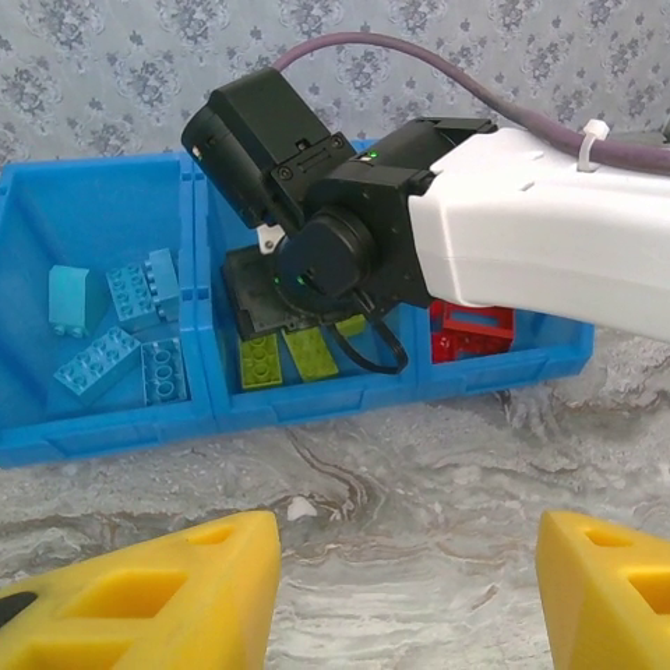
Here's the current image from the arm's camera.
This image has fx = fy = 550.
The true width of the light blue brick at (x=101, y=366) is 1.5 inches.
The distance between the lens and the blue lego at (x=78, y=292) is 18.4 inches.
